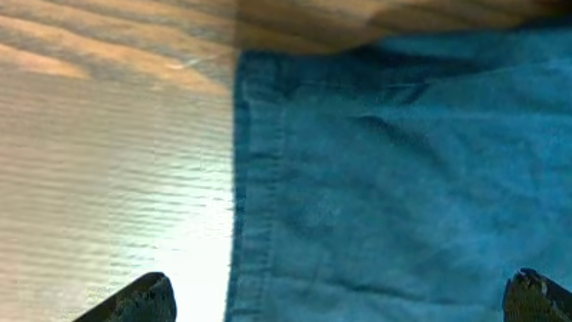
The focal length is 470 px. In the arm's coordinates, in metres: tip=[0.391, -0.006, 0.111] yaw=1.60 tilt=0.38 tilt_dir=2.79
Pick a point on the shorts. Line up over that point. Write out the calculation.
Shorts: at (452, 202)
Spot straight below the gripper: (300, 177)
Gap right in the image ≈ 0.074 m
Gap up in the image ≈ -0.013 m
Image right, in the arm's axes = (cos(yaw), sin(yaw)) = (cos(1.60), sin(1.60)) = (-0.029, 1.000)
Image up, in the arm's axes = (-sin(yaw), cos(yaw)) = (-1.000, -0.029)
Move = gap right × image right + gap up × image up = 0.074 × (-0.029, 1.000) + (-0.013) × (-1.000, -0.029) = (0.011, 0.074) m
Target = tip + move = (0.391, -0.006) + (0.011, 0.074) = (0.402, 0.068) m
Length of the move = √(0.011² + 0.074²) = 0.075 m
Lined up to begin with (within 0.02 m)? 0.075 ≥ 0.02, so no
